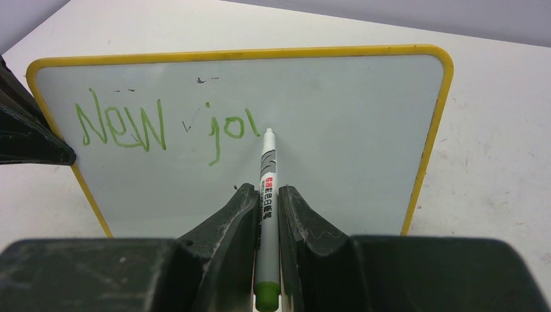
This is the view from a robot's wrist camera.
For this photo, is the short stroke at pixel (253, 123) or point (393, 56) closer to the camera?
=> Point (393, 56)
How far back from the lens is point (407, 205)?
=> 0.246 m
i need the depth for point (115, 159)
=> 0.244 m
